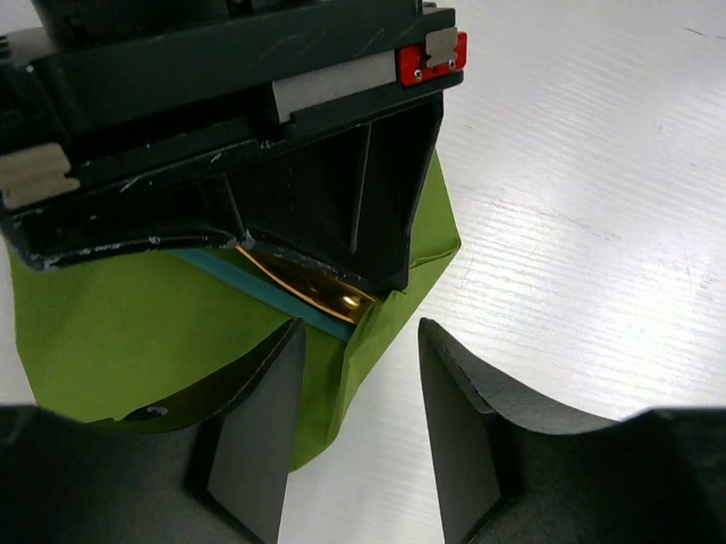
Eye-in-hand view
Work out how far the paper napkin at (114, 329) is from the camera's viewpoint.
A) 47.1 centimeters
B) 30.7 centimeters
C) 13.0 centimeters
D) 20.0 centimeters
D) 20.0 centimeters
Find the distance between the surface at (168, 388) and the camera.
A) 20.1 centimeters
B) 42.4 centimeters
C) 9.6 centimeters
A) 20.1 centimeters
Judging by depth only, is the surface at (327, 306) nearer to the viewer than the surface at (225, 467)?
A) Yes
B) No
B) No
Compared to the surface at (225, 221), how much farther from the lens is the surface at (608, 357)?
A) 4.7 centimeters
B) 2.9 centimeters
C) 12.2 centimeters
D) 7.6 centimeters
C) 12.2 centimeters
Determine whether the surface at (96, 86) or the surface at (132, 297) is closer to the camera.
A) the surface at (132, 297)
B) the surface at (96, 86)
B) the surface at (96, 86)
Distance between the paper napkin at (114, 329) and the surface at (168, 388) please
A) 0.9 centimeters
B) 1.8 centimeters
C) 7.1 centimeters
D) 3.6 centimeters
D) 3.6 centimeters
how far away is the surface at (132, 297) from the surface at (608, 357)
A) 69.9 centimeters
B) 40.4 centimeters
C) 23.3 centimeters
C) 23.3 centimeters
